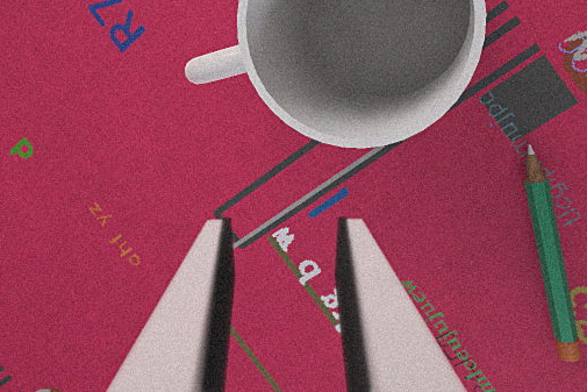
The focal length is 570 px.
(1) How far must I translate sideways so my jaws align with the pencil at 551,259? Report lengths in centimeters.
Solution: Close to 11.6 centimeters right.
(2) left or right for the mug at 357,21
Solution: The answer is right.
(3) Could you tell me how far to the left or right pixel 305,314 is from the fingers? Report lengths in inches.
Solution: It comes to 0.4 inches right.
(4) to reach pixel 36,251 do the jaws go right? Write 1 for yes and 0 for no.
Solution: 0
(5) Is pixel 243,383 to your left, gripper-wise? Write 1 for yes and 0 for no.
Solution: 1
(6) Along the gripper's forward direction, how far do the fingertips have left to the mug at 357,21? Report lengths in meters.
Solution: About 0.163 meters, forward only.
